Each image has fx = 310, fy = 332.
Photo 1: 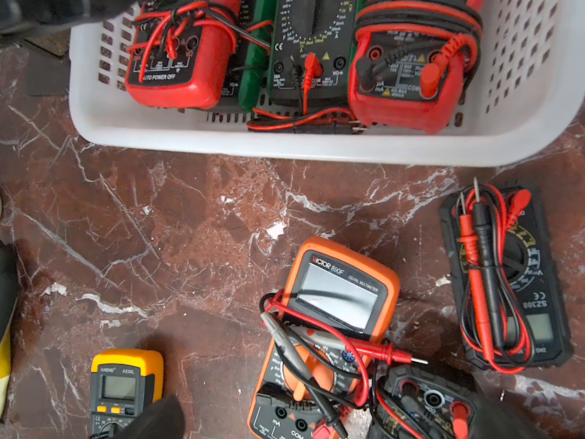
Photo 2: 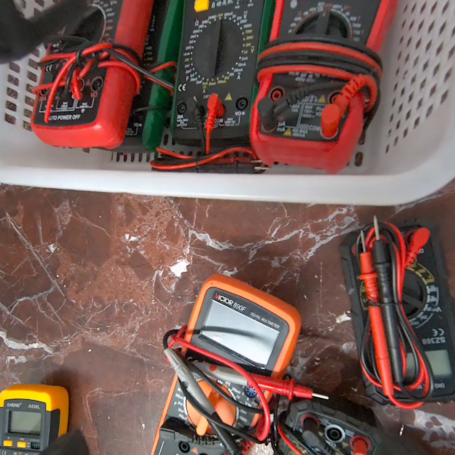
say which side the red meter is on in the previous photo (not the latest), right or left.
right
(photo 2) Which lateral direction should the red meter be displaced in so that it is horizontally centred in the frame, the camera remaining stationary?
left
